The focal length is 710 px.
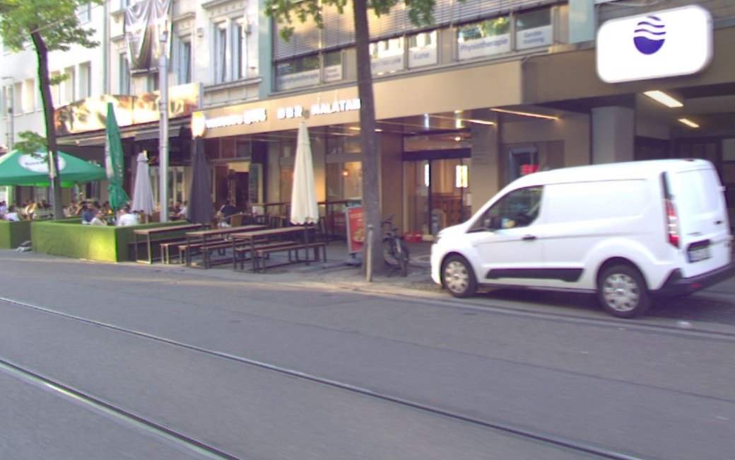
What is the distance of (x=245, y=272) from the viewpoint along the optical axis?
1466 centimetres

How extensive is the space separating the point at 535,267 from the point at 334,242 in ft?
36.5

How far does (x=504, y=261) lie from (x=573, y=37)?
665cm

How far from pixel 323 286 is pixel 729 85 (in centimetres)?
751

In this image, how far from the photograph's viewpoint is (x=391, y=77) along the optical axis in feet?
58.9

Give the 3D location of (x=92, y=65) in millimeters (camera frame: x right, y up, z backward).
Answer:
(-11668, 6892, -31503)

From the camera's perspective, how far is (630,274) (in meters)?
8.07

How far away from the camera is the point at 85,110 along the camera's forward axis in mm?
26699

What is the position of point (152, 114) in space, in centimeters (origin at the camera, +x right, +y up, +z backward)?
(-672, 359, -2310)

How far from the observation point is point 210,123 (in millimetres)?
20063

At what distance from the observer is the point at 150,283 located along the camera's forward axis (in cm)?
1351

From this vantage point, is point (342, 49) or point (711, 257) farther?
point (342, 49)

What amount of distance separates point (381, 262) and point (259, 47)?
11.7 meters

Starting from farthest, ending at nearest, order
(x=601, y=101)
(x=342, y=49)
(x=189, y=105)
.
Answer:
(x=189, y=105) > (x=342, y=49) > (x=601, y=101)

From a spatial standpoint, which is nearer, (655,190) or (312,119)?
(655,190)

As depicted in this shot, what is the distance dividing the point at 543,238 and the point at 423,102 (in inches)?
231

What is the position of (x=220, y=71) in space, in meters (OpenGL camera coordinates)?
(-4.98, 5.31, -24.69)

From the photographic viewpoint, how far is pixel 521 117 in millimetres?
15375

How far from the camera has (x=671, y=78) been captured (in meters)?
10.4

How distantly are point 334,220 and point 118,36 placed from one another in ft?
51.0

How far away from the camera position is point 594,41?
11729 millimetres

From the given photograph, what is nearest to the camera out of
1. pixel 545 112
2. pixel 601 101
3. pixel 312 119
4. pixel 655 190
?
pixel 655 190

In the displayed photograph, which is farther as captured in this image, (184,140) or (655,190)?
(184,140)
